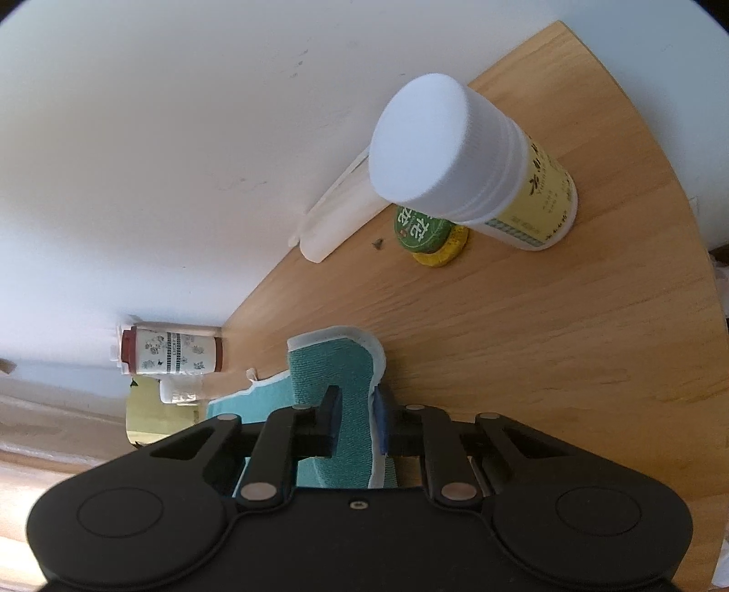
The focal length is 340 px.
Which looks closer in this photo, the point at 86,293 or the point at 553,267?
the point at 553,267

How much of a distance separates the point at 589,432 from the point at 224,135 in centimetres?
22.5

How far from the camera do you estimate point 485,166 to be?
0.071 metres

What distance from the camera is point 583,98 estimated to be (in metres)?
0.091

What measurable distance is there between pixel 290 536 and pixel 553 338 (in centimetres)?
10.7

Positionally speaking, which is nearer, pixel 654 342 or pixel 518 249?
pixel 654 342

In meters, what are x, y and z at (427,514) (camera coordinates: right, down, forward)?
(0.011, 0.034, 0.051)

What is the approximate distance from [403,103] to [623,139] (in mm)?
81

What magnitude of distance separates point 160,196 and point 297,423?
0.686 ft

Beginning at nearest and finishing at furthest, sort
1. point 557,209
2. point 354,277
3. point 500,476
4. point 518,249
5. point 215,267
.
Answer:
point 500,476
point 557,209
point 518,249
point 354,277
point 215,267

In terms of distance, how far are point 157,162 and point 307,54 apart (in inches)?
4.70

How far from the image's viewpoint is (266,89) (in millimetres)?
136

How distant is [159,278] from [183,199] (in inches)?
6.49

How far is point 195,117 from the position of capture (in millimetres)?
145

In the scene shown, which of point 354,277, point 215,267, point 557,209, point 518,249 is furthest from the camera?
point 215,267

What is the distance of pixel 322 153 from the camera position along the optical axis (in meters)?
0.190

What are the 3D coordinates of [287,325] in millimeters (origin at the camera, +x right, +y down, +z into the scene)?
(-69, 8, 311)

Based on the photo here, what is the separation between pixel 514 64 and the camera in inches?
4.48

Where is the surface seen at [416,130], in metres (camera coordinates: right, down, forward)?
(0.014, -0.047, 0.076)

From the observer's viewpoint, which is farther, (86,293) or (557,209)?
(86,293)

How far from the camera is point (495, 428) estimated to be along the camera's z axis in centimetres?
8.1

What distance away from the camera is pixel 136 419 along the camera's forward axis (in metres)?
0.725

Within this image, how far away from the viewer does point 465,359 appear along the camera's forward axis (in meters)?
0.145
